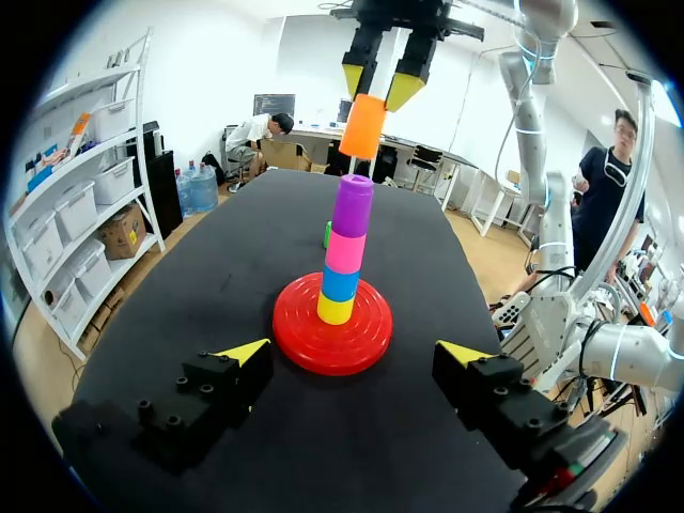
front-most of the purple cylinder at pixel (353, 206), the orange plastic cylinder at pixel (362, 127): The orange plastic cylinder.
front-most of point (222, 277), point (409, 184): Point (222, 277).
front-most of point (497, 254), point (373, 110): Point (373, 110).
front-most of point (277, 382), point (501, 241): Point (277, 382).
estimated depth of point (281, 146): 64.5 inches.
point-to-point distance point (501, 241)–the purple cylinder at pixel (353, 206): 116.5 inches.
the orange plastic cylinder at pixel (362, 127)–point (497, 254) distance: 97.8 inches.
Distance (point (373, 110), point (277, 382)): 11.7 inches.
